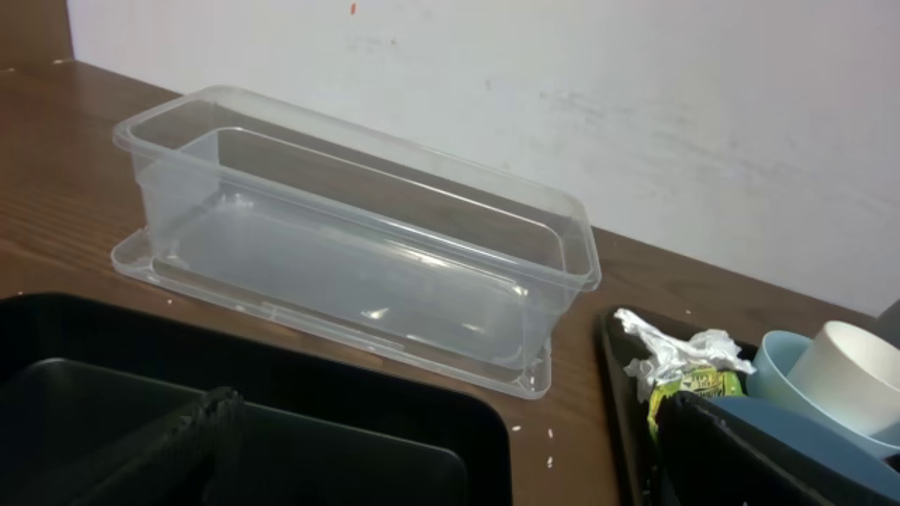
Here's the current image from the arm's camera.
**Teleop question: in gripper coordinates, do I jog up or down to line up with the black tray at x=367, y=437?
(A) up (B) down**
B

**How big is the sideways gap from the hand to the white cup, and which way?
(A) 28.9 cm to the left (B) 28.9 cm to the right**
B

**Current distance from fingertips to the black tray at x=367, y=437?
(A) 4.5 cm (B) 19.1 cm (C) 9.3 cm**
B

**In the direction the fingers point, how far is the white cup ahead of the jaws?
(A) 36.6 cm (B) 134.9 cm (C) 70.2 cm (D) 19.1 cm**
D

